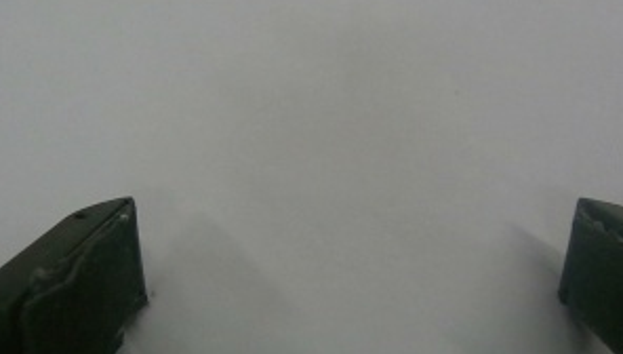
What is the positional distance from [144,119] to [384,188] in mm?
66

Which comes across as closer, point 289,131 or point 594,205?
point 594,205

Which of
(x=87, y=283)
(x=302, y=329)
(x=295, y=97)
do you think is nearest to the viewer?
(x=87, y=283)

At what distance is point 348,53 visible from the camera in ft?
0.437

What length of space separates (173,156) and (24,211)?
0.038 m

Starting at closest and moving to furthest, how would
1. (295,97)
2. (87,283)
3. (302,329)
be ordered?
(87,283) < (302,329) < (295,97)

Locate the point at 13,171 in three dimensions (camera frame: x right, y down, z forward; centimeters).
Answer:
(-7.5, -0.1, 11.5)

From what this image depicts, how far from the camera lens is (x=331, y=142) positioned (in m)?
0.119

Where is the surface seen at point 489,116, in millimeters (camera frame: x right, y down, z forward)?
(47, -16, 122)

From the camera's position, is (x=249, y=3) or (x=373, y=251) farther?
(x=249, y=3)

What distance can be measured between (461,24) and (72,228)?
119 mm

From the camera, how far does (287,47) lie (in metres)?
0.134

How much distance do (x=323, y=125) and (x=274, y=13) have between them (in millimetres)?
44

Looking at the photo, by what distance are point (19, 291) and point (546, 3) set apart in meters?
0.154

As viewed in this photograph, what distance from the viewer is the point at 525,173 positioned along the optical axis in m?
0.114

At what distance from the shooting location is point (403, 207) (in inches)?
4.33

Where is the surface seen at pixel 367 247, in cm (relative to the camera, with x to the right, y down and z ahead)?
(1.3, 1.7, 10.7)

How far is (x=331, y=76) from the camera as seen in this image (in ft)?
0.423

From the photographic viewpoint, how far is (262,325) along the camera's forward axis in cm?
9.9

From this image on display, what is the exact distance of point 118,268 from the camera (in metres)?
0.076

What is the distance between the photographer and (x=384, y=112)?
12.3 cm

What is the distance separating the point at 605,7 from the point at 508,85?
4.6 cm

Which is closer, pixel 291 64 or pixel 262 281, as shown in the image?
pixel 262 281
